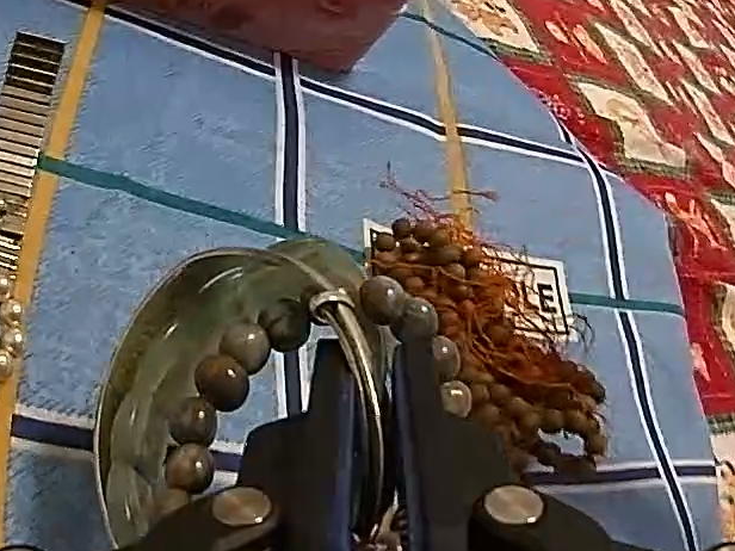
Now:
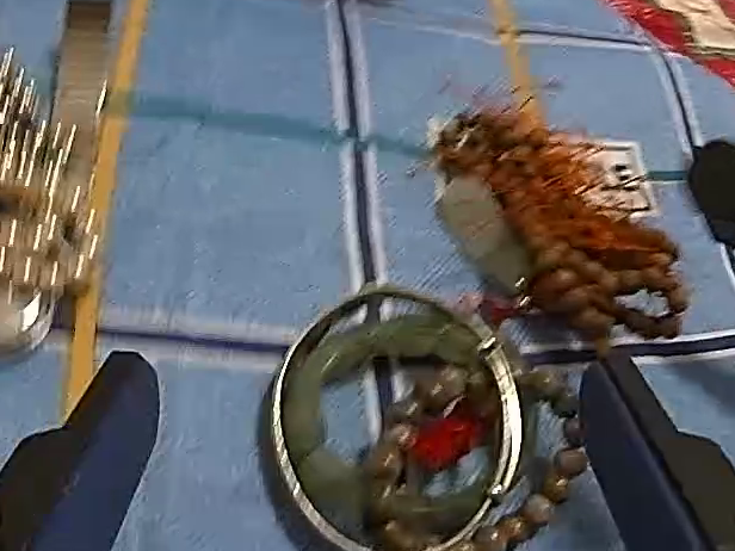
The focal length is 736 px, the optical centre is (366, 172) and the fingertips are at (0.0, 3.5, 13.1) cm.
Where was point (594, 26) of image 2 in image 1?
[533, 132]
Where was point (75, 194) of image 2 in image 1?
[1, 267]
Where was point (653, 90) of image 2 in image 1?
[584, 208]
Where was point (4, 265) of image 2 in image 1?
out of view
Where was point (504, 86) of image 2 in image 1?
[442, 189]
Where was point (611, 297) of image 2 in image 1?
[532, 434]
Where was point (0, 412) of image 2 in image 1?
out of view
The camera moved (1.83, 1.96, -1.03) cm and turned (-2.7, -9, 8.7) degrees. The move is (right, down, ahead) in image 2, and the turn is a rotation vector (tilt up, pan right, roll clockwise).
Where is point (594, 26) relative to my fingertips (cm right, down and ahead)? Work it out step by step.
In image 1: (533, 132)
Lens distortion: too large to triangulate
Depth by eye: about 33.8 cm
Right of the camera: about 11.0 cm
Down from the camera: about -7.0 cm
Offset = (right, down, depth) - fingertips = (11.0, -7.0, 33.8) - (0.0, 3.5, 13.1) = (11.0, -10.5, 20.7) cm
Between the fingers? no
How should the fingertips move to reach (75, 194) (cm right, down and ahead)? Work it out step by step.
In image 1: (1, 267)
Lens distortion: too large to triangulate
Depth by eye: about 17.6 cm
Right of the camera: about -7.3 cm
Down from the camera: about 0.6 cm
Offset = (right, down, depth) - fingertips = (-7.3, 0.6, 17.6) - (0.0, 3.5, 13.1) = (-7.3, -2.9, 4.5) cm
Between the fingers? no
